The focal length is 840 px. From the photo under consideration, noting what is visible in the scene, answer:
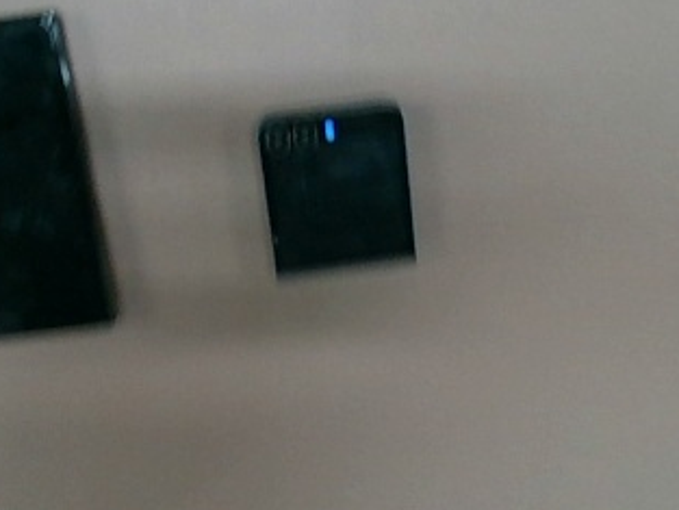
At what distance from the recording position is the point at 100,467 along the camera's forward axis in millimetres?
461

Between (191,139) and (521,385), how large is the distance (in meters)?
0.225

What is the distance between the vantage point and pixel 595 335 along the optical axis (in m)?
0.468

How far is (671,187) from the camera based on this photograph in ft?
1.455

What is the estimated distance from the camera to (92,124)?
0.401 m

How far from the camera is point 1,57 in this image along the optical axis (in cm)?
37.6

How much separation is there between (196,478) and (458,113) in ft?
0.805

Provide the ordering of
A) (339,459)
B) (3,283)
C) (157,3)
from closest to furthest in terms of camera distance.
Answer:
(157,3) → (3,283) → (339,459)

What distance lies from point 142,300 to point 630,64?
0.893 feet

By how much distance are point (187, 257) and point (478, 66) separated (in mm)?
173

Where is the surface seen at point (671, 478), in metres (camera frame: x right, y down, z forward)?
(0.194, 0.131, 0.504)

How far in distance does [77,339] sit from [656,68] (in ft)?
1.064

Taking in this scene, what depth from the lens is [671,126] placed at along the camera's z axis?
0.433m

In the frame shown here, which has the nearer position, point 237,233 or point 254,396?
point 237,233

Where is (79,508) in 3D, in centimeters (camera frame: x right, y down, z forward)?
(-14.7, 14.4, 46.8)

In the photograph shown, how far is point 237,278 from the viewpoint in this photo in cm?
43.5

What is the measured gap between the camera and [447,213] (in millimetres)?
436

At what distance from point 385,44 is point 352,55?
16 millimetres

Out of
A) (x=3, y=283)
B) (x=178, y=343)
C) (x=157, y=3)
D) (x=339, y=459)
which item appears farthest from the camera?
(x=339, y=459)

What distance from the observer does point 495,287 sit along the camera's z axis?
1.483 feet

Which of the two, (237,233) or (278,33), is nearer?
(278,33)

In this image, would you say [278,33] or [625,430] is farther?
[625,430]

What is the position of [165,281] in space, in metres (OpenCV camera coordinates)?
(-0.090, 0.013, 0.431)
